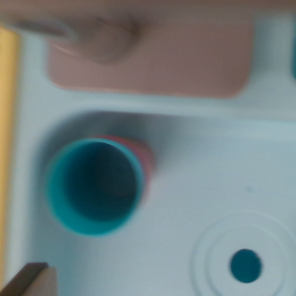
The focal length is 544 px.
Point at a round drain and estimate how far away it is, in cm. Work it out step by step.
Position in the image: (244, 265)
Edges: (230, 265), (261, 265)
Apparent size = 261 - 230 = 31 px
Real size ≈ 1.7 cm
Depth = focal length · real size / apparent size = 544 · 1.7 / 31 = 29.8 cm
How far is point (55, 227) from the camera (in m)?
0.265
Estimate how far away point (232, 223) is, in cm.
29.8
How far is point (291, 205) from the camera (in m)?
0.296
